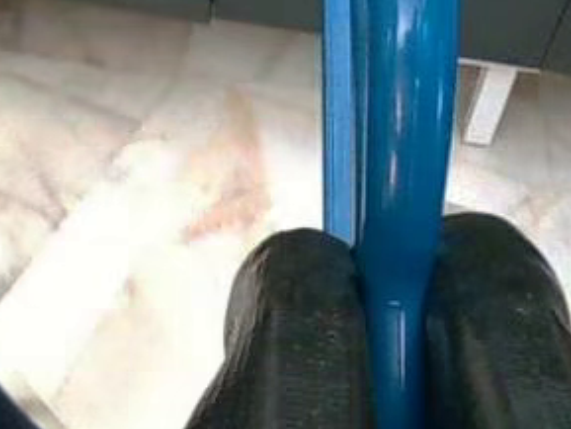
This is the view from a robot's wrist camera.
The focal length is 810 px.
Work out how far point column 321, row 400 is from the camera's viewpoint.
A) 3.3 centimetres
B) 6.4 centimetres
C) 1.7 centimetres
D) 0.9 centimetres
B
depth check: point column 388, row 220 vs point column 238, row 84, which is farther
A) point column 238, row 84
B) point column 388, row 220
A
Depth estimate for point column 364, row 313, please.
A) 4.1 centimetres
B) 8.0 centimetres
B
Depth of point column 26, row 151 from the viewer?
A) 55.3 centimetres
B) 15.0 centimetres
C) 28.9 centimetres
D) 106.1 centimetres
D
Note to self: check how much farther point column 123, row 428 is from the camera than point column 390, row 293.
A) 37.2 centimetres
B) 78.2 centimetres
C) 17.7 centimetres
B
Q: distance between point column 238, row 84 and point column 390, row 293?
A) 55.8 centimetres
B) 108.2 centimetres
B
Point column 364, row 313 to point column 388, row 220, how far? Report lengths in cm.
1.0 centimetres.
